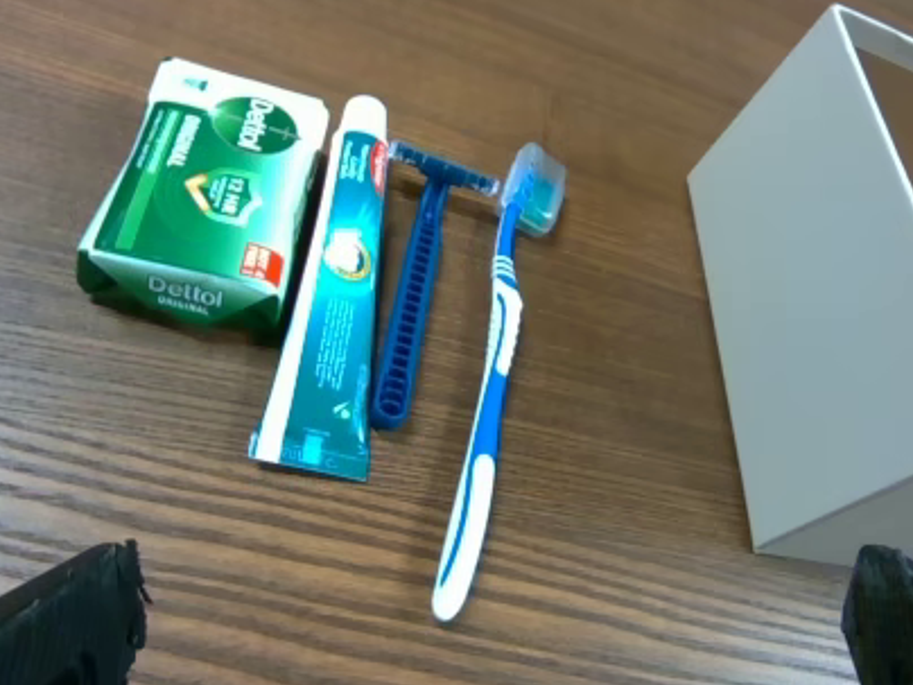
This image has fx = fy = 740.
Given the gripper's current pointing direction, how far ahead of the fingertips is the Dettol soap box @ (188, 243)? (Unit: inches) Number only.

4.9

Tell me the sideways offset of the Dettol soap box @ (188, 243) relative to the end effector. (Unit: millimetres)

left 87

